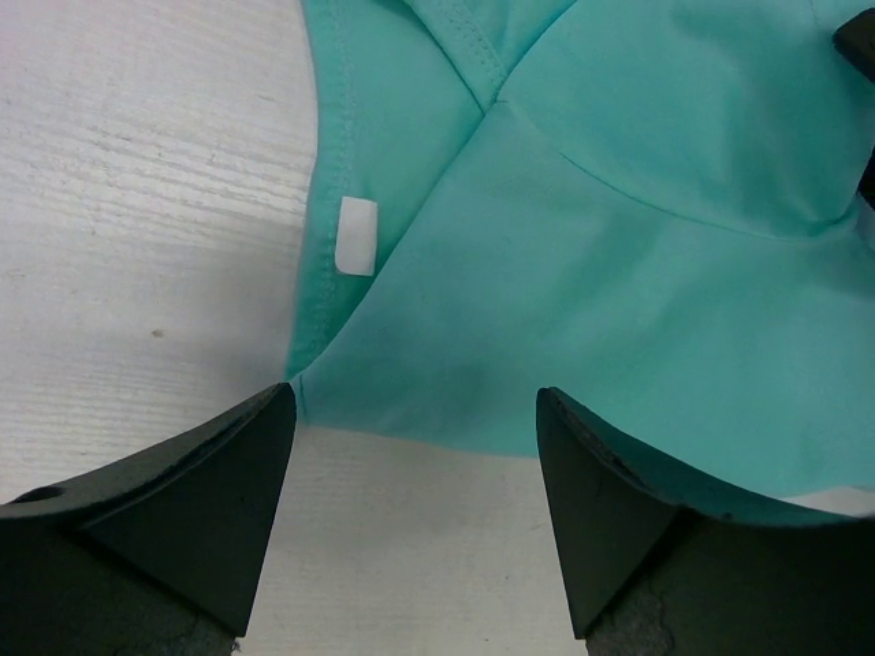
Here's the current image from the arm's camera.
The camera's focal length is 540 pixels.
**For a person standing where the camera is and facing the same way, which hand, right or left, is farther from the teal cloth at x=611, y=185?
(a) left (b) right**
(a) left

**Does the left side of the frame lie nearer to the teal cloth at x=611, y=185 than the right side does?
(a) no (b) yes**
(a) no

